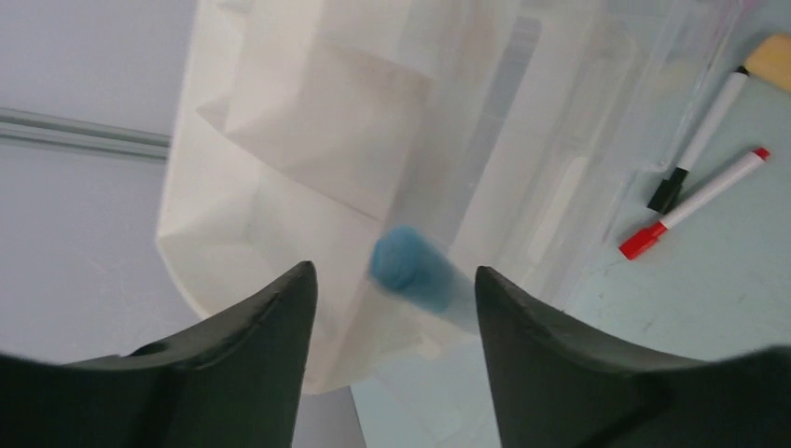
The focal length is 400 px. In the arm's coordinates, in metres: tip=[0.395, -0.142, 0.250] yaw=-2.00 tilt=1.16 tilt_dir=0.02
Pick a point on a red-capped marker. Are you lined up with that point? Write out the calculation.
Red-capped marker: pixel (644, 240)
Going straight down, the gripper lands at: (605, 265)
Gap right in the image ~ 0.031 m
Gap up in the image ~ 0.019 m
Image right, in the arm's axes = (cos(yaw), sin(yaw)) = (cos(-2.00), sin(-2.00)) = (-0.416, -0.909)
Image up, in the arm's axes = (-sin(yaw), cos(yaw)) = (0.909, -0.416)
Move = gap right * image right + gap up * image up = 0.031 * (-0.416, -0.909) + 0.019 * (0.909, -0.416) = (0.004, -0.036) m
New position = tip + move = (0.395, -0.142) + (0.004, -0.036) = (0.399, -0.178) m
Distance to move = sqrt(0.004**2 + (-0.036)**2) = 0.036 m
Lined up (within 0.02 m)? 0.036 >= 0.02, so no
